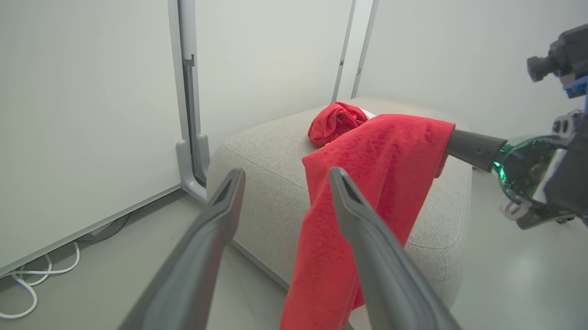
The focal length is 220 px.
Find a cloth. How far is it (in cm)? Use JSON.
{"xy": [342, 117], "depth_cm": 44.7}
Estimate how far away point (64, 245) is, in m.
0.603
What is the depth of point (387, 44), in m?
1.216
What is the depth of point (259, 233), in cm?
47.6
